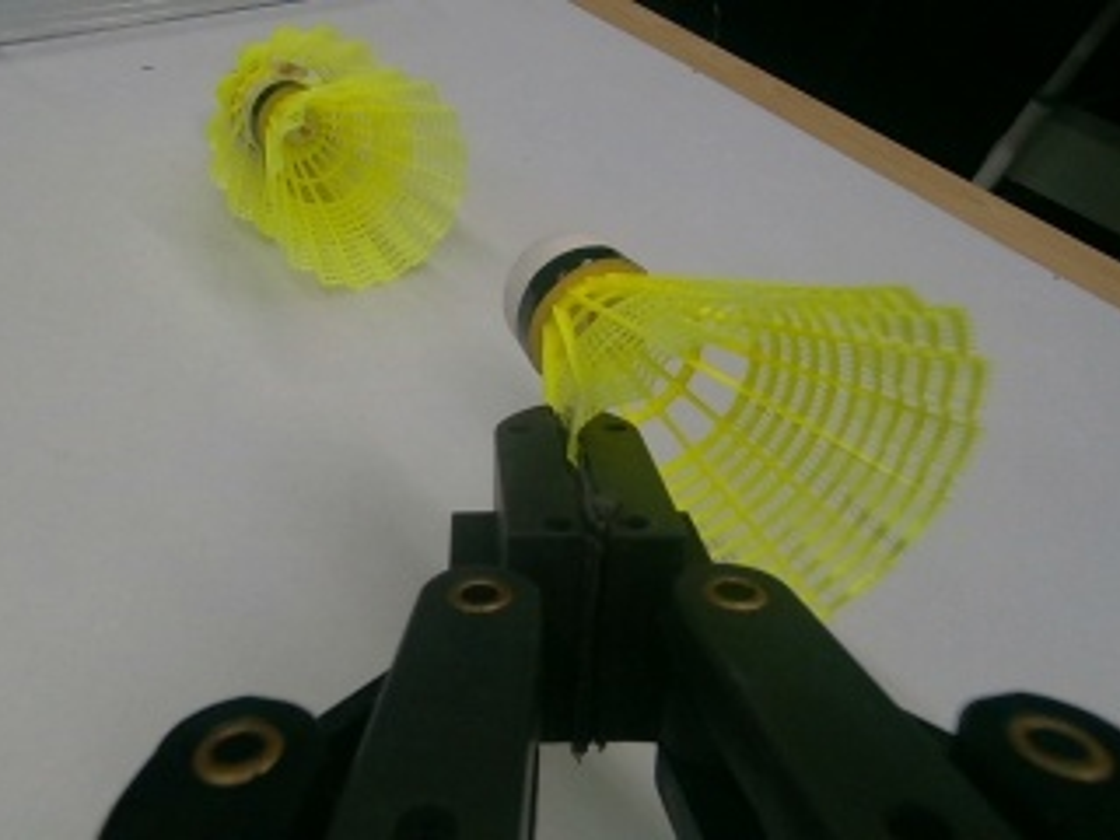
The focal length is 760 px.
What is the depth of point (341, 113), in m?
0.24
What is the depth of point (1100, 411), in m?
0.27
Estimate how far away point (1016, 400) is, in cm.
26.4
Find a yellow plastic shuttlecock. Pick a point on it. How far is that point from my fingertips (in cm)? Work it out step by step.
Where the fingertips would meet: pixel (556, 464), depth ≈ 11.2 cm
Yellow plastic shuttlecock: pixel (334, 131), depth ≈ 25.2 cm
Ahead = object depth − fingertip depth = 25.2 − 11.2 = 14.0 cm
Right of the fingertips ≈ -6.2 cm
Down from the fingertips ≈ -10.3 cm
Distance = √(ahead² + right² + down²) = √(14.0² + (-6.2)² + (-10.3)²) = 18.5 cm
